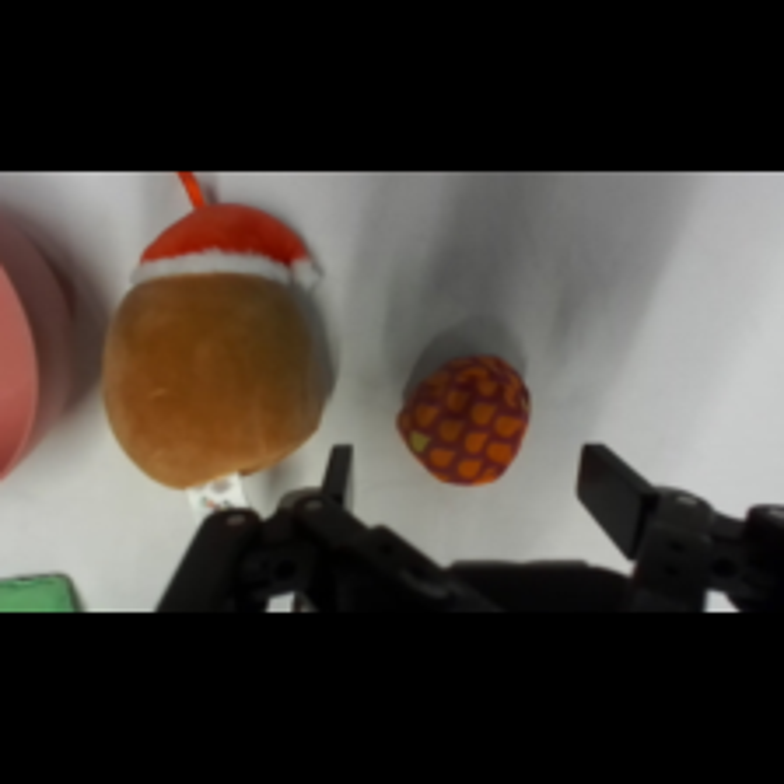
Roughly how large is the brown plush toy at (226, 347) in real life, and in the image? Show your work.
Real size ≈ 12.9 cm
Opposite edges: (162, 482), (283, 230)
Size in the image = √((283 − 162)² + (482 − 230)²) = 280 px
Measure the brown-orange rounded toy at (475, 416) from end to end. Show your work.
Real size ≈ 6.3 cm
Opposite edges: (425, 467), (516, 375)
Size in the image = √((516 − 425)² + (467 − 375)²) = 129 px
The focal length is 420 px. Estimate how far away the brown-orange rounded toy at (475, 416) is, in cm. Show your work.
Depth = focal length × real size ÷ size in the image = 420 × 6.3 ÷ 129 = 20.5 cm
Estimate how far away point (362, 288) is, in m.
0.230
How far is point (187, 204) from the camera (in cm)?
21.7
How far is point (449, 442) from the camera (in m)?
0.202
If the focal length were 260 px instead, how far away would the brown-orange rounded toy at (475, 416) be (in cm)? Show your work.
Depth = focal length × real size ÷ size in the image = 260 × 6.3 ÷ 129 = 12.7 cm
